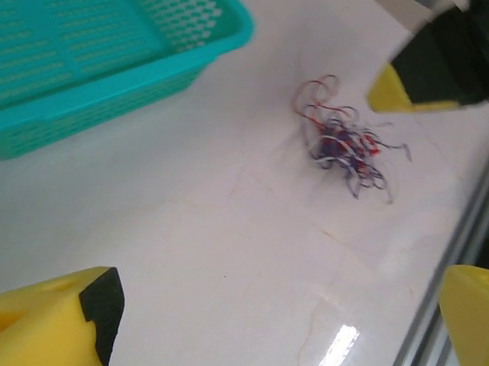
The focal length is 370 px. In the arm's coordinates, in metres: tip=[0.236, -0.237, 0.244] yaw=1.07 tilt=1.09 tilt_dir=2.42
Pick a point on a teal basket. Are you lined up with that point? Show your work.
Teal basket: at (101, 19)
Going straight down, the gripper lands at: (166, 356)
Error right in the picture ≈ -0.121 m
Error up in the picture ≈ 0.318 m
Picture right, in the arm's axes = (cos(yaw), sin(yaw)) = (cos(1.07), sin(1.07)) = (0.480, 0.877)
Picture up, in the arm's axes = (-sin(yaw), cos(yaw)) = (-0.877, 0.480)
Move = error right × picture right + error up × picture up = -0.121 × (0.480, 0.877) + 0.318 × (-0.877, 0.480) = (-0.337, 0.047) m
Target = tip + move = (0.236, -0.237) + (-0.337, 0.047) = (-0.101, -0.190) m
Length of the move = √((-0.337)² + 0.047²) = 0.340 m
Lined up (within 0.02 m)? 0.340 ≥ 0.02, so no
